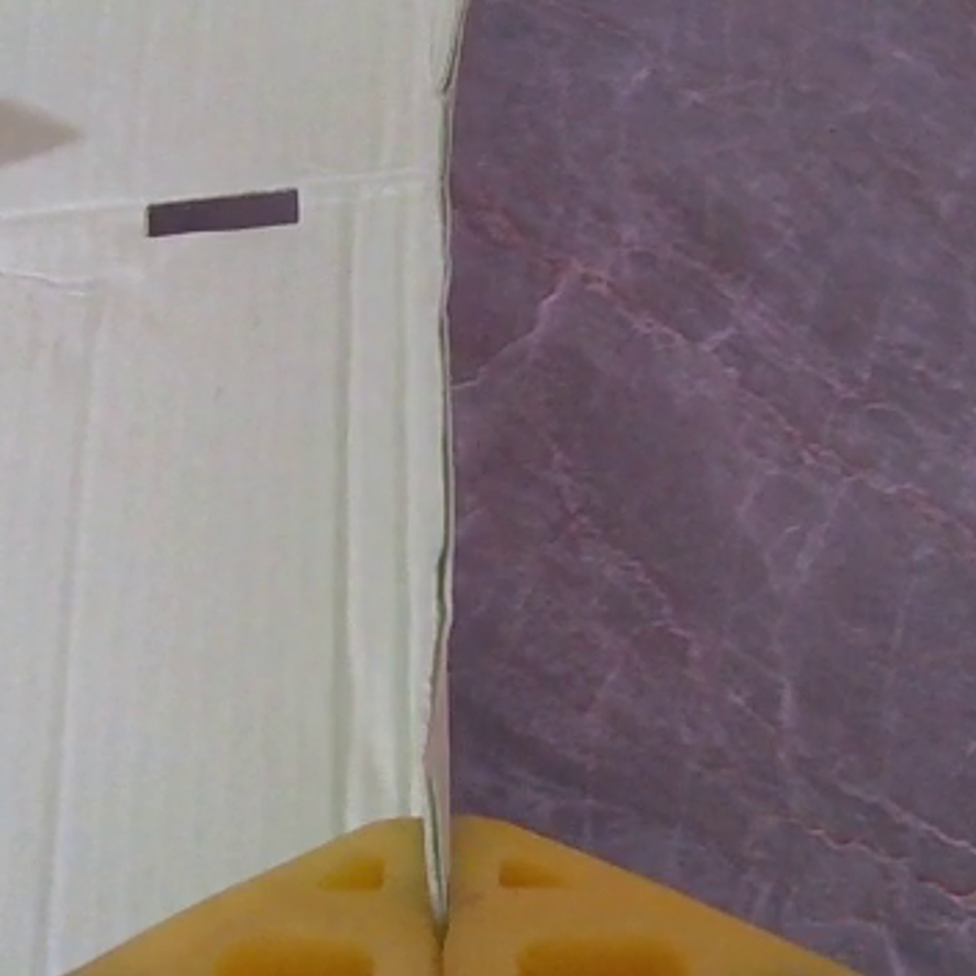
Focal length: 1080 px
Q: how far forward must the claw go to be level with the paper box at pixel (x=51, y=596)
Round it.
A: 4 centimeters
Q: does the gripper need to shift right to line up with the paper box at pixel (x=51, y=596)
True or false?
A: False
